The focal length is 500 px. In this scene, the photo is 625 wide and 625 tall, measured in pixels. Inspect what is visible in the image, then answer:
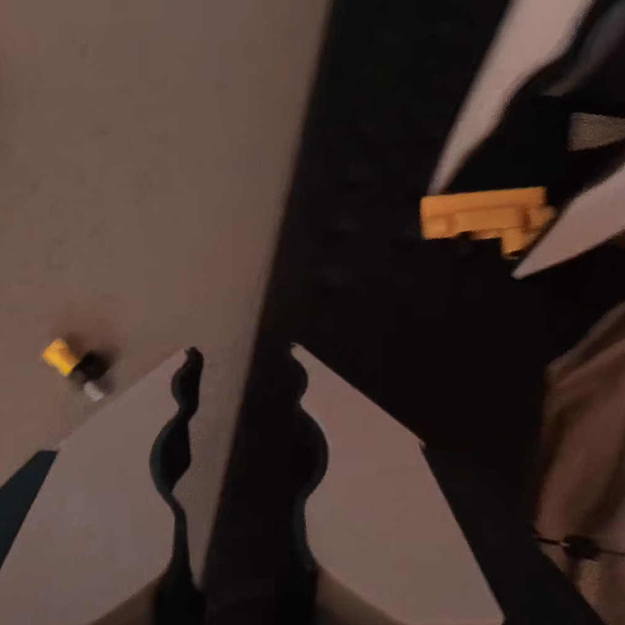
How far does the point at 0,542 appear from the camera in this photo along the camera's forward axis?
2.54 inches

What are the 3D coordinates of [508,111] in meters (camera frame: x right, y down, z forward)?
(0.058, -0.059, 0.179)

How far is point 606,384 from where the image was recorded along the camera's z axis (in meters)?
0.203

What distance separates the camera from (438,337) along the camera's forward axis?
6.94 inches

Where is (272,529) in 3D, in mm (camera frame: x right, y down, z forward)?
(-13, 71, 151)

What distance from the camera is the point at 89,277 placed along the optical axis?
0.206 metres

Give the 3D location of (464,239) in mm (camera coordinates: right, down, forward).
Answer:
(51, -22, 191)

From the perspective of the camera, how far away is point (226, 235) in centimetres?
21.4

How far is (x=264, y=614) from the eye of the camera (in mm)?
140

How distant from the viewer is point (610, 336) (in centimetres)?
21.8

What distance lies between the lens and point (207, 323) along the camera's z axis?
0.650 ft

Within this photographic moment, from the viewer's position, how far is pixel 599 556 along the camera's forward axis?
0.539 ft
